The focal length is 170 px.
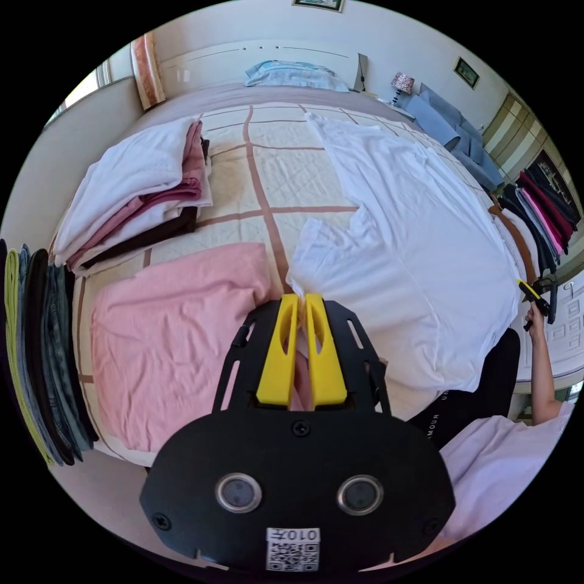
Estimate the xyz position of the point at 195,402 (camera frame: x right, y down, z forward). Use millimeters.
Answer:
(-100, 105, 136)

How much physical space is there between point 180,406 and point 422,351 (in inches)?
11.70

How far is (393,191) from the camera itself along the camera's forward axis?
263mm

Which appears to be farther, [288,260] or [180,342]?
[288,260]

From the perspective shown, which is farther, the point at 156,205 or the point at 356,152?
the point at 356,152

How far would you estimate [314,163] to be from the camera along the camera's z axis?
265 millimetres

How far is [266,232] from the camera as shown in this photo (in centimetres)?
20.7

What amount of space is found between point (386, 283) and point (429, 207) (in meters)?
0.255

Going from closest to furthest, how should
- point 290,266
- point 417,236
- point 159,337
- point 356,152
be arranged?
point 159,337 < point 290,266 < point 417,236 < point 356,152

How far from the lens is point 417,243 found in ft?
0.752

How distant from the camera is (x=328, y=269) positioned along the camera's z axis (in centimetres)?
19.9

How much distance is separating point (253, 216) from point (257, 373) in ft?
0.685

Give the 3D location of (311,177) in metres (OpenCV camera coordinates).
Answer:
(0.028, -0.207, 0.250)

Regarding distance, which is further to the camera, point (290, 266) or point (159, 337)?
point (290, 266)

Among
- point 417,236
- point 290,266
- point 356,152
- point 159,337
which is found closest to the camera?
point 159,337

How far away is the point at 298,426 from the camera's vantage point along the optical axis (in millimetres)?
48

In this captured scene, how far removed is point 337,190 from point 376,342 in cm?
23.9

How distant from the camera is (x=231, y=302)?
0.430ft

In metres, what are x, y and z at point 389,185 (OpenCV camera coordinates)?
(0.191, -0.226, 0.268)

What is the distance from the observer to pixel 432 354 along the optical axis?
0.601 ft

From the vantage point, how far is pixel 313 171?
0.839ft

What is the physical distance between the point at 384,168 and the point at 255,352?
1.462 feet

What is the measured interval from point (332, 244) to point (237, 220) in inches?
5.19
